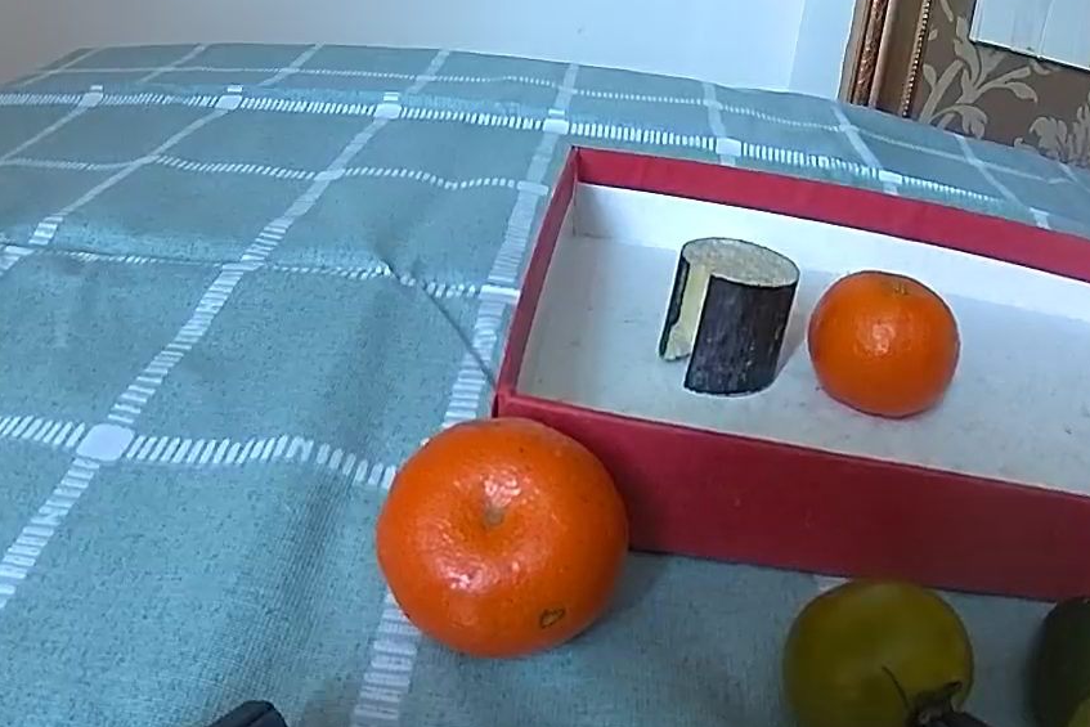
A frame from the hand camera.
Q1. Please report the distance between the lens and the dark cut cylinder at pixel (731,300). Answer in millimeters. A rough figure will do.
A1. 249 millimetres

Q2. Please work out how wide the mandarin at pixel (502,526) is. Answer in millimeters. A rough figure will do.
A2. 43 millimetres

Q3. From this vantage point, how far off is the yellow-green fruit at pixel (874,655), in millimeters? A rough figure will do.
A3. 155 millimetres

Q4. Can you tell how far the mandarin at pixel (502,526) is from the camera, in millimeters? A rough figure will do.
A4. 161 millimetres

